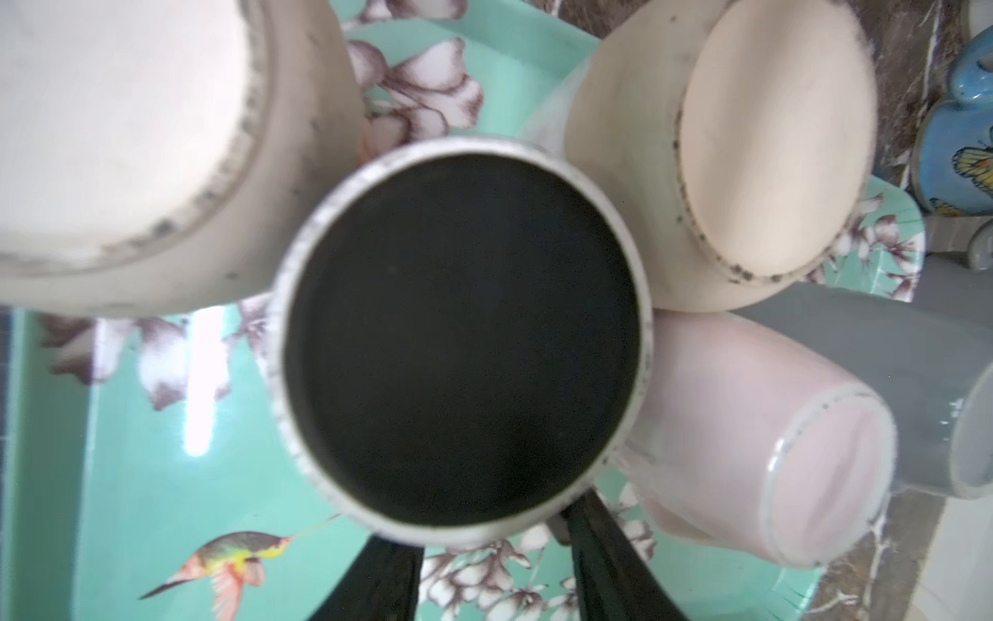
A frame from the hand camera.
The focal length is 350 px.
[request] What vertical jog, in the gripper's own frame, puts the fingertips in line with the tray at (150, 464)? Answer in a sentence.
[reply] You'd move 28 millimetres down.
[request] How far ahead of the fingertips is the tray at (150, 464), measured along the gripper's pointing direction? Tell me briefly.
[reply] Close to 36 millimetres.
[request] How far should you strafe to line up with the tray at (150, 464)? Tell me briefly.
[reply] 141 millimetres to the left, approximately.
